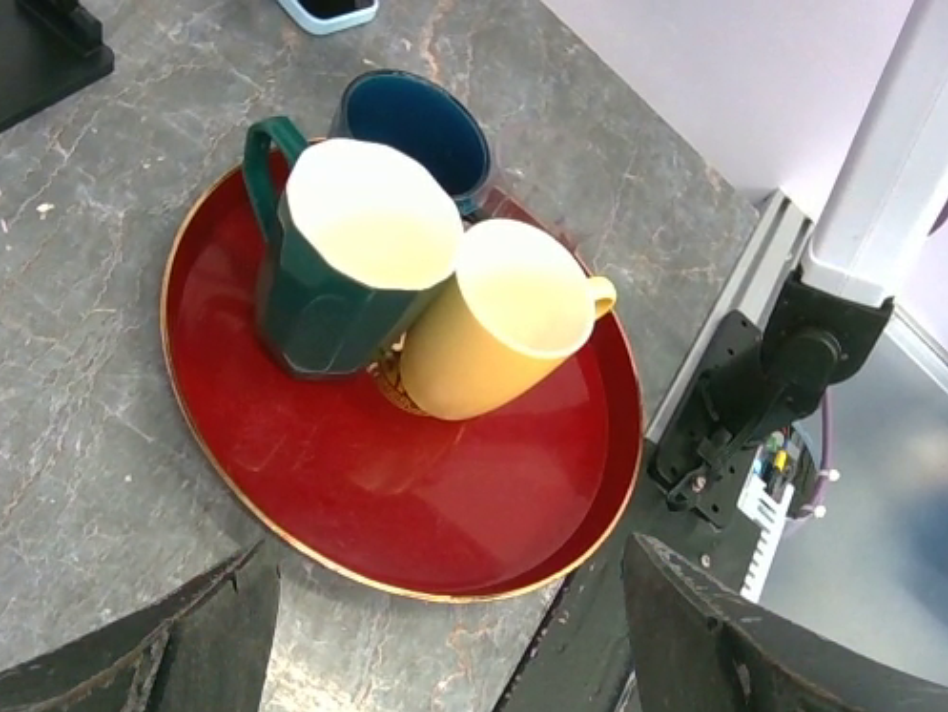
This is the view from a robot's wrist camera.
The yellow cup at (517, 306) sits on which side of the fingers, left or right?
Right, I think.
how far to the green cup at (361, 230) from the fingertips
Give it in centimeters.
Looks like 22 cm.
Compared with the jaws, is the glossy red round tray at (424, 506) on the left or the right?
For the glossy red round tray at (424, 506), it's left.
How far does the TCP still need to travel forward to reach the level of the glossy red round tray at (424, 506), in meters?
Roughly 0.17 m ahead of the tips.
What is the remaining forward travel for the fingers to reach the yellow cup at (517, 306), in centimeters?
Around 21 cm forward.
